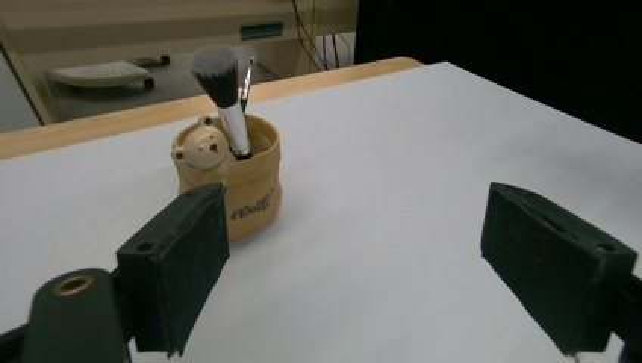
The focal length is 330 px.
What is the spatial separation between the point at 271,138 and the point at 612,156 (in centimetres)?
45.0

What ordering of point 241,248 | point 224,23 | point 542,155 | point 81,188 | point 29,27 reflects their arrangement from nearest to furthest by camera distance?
1. point 241,248
2. point 81,188
3. point 542,155
4. point 29,27
5. point 224,23

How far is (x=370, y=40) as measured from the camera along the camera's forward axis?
1521 mm

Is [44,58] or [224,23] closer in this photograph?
[44,58]

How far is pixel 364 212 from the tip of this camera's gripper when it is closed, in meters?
0.196

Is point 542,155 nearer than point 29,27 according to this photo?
Yes

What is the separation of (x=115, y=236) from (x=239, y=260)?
4.05 inches

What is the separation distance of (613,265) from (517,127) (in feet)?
1.548

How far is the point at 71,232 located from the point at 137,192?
5.8cm

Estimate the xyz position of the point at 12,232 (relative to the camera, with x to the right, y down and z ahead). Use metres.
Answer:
(-0.242, 0.040, 0.255)

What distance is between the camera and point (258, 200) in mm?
251

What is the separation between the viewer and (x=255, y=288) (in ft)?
0.775

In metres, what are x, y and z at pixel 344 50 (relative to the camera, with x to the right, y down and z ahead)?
(0.137, -0.795, 1.995)

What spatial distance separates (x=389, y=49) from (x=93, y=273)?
1615 millimetres

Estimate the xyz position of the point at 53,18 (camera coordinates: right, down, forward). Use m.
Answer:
(-0.874, -0.530, 1.064)

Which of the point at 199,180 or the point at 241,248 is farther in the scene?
the point at 241,248

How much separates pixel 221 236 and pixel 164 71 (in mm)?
2156

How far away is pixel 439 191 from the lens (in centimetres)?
34.2

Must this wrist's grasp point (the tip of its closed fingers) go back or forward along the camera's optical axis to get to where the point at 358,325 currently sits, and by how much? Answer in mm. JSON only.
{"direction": "forward", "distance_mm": 108}

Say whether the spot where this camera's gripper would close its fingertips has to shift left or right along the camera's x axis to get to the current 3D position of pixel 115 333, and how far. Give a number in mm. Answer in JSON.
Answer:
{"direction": "left", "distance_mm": 40}

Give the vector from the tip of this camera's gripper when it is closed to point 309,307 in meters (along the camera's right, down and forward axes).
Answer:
(-0.018, 0.081, 0.115)

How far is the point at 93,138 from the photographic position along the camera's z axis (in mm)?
390

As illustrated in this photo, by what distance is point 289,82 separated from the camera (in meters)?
0.562

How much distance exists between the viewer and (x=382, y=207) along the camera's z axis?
31.4cm

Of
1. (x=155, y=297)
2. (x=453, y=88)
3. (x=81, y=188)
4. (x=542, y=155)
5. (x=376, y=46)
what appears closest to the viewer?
(x=155, y=297)

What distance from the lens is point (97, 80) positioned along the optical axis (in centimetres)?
157.0

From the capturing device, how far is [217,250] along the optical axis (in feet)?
0.297
